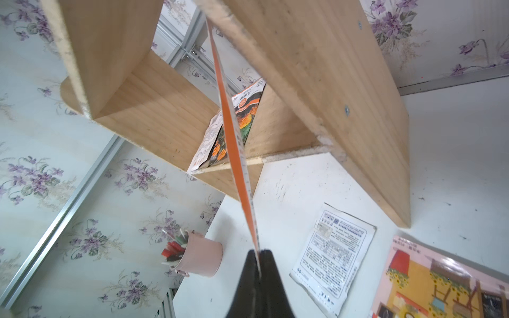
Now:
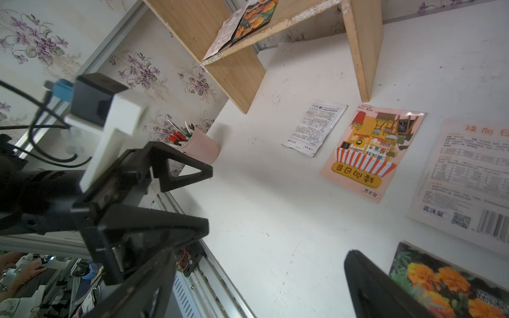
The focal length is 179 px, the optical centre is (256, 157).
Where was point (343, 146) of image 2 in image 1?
[381, 314]
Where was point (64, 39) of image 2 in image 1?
[59, 169]
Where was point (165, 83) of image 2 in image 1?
[163, 179]
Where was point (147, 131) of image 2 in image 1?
[147, 234]
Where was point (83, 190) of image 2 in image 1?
out of view
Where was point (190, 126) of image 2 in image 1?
[185, 232]
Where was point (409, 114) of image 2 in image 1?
[501, 286]
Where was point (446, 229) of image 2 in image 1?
out of view
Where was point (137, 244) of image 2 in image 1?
out of view
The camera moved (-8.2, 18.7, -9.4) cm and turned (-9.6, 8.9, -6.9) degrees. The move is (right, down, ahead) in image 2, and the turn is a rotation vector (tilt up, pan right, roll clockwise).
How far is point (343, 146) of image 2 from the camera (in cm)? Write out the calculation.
Match in image 1: (381, 314)
Lens distortion: small, but non-square pixels can throw off triangulation
Depth ≈ 37.7 cm
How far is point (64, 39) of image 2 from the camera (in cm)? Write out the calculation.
Match in image 1: (59, 169)
Lens distortion: small, but non-square pixels can throw off triangulation
Depth ≈ 49.0 cm
